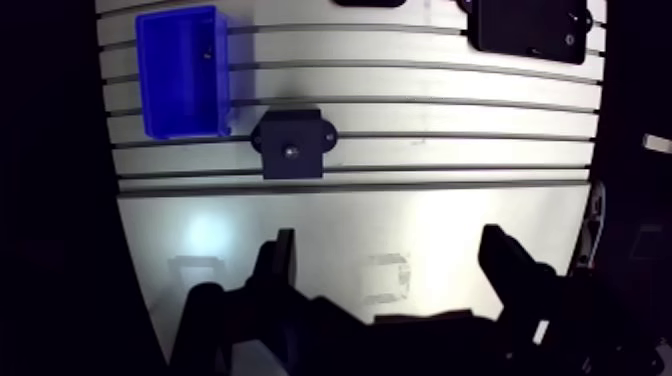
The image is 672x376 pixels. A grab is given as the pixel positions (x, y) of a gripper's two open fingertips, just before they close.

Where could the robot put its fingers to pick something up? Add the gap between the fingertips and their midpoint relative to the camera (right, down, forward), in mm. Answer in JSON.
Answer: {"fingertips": [[257, 145], [328, 143]], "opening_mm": 90, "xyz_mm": [-36, -60, 483]}

